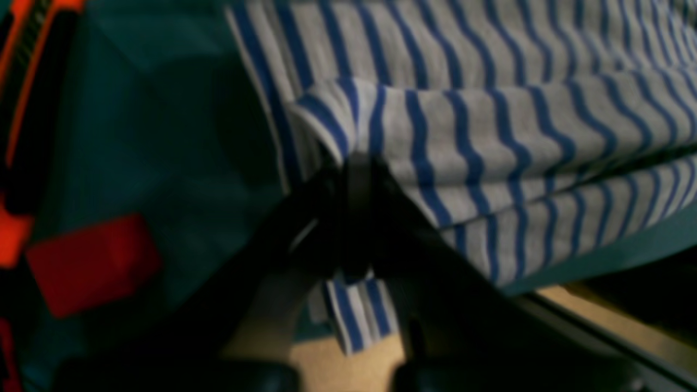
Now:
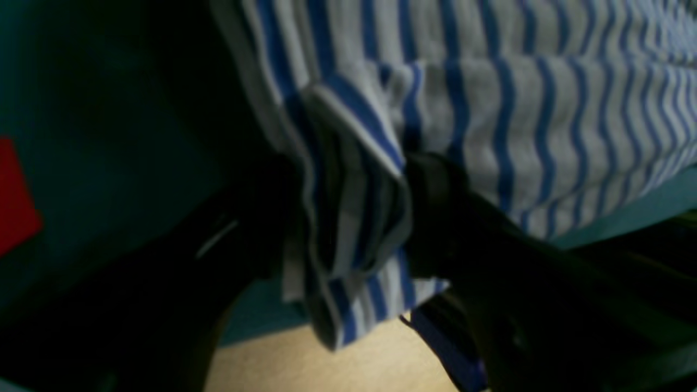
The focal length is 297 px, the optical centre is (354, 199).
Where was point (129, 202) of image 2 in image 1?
[218, 256]
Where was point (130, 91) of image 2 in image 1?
[219, 186]
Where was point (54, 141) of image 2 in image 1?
[176, 219]
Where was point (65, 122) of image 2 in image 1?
[182, 207]
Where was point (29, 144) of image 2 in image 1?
[162, 222]
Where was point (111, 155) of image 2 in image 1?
[208, 226]
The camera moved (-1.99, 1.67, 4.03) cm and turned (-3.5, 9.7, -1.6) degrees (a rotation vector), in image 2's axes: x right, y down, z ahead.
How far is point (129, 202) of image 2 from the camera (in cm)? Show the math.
Match in image 1: (218, 256)
Lens distortion: small
Without the rotation = (218, 256) rotated by (3.5, -9.7, 1.6) degrees = (152, 237)
Parallax in y = 237 - 202 = 35 px
Pixels from centre = 237 - 199 = 38 px
Depth = (focal length * move down - pixels from centre * move ahead) / parallax = (297 * 1.67 - 38 * 4.03) / 35 = (495.99 - 153.14) / 35 = 342.85 / 35 = 9.8 cm
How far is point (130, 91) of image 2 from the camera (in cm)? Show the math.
Match in image 1: (219, 186)
Lens distortion: small
Without the rotation = (219, 186) rotated by (3.5, -9.7, 1.6) degrees = (152, 161)
Parallax in y = 161 - 91 = 70 px
Pixels from centre = 161 - 199 = -38 px
Depth = (focal length * move down - pixels from centre * move ahead) / parallax = (297 * 1.67 - (-38) * 4.03) / 70 = (495.99 - (-153.14)) / 70 = 649.13 / 70 = 9.3 cm
